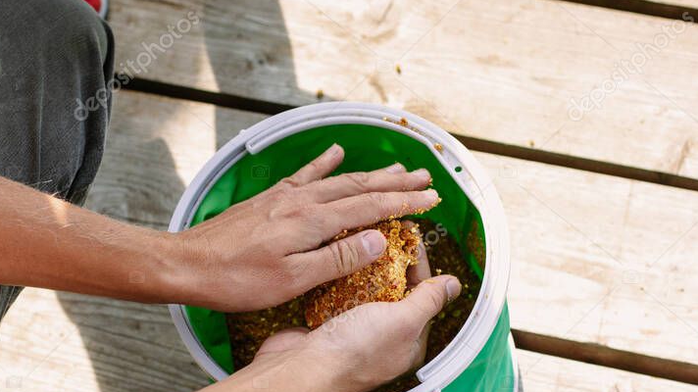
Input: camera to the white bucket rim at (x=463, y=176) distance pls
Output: The camera is 75cm from the white bucket rim at (x=463, y=176).
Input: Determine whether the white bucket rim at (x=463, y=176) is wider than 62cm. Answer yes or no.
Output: No
